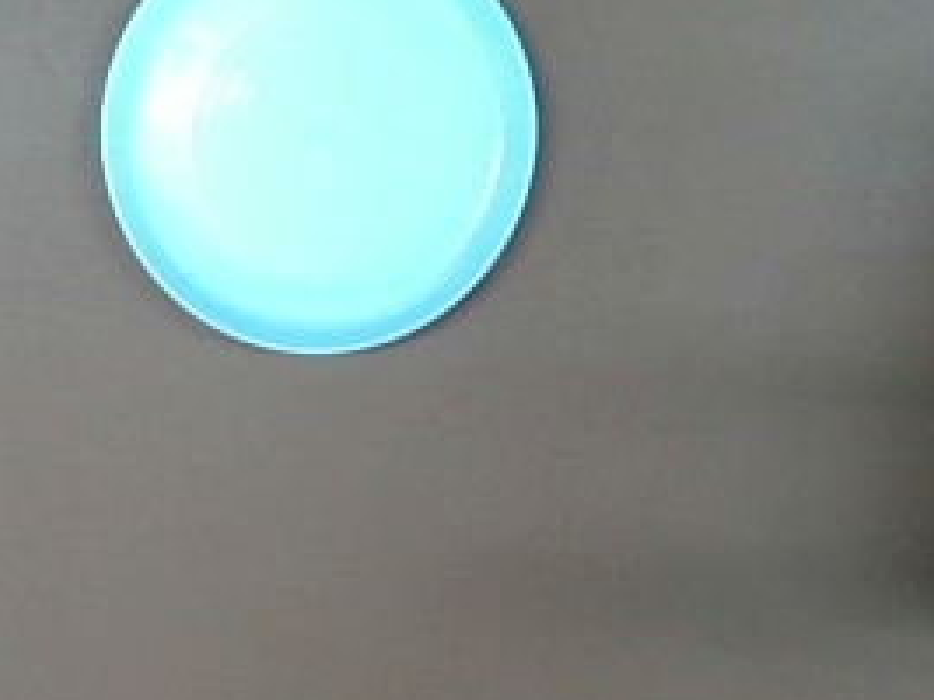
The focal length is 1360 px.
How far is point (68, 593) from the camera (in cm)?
63.7
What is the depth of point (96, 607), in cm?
63.7
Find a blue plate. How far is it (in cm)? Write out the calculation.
Position in the image: (320, 89)
Edge pixels: (103, 131), (536, 131)
Apparent size = 536 - 103 = 433 px
Physical size ~ 18.5 cm
Depth = focal length * physical size / apparent size = 1360 * 18.5 / 433 = 58.1 cm
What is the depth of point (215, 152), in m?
0.586
